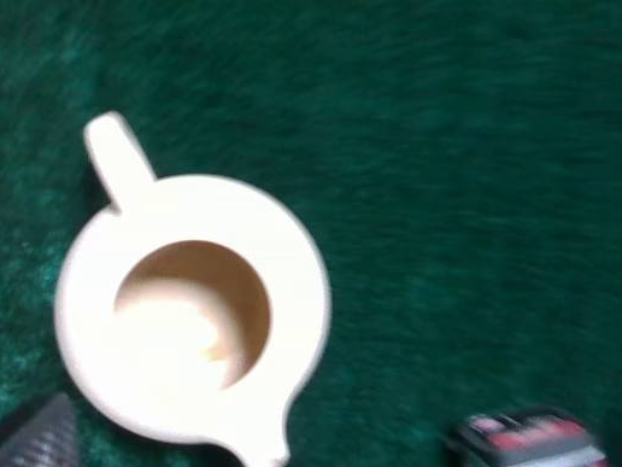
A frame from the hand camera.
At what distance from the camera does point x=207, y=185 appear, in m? 0.265 meters
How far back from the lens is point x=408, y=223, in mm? 304 millimeters
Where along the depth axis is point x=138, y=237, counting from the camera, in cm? 26.0 centimeters
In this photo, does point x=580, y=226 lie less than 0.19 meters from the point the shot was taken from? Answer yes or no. No
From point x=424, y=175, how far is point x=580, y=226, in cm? 7.3 centimeters
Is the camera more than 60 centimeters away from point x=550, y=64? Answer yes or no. No
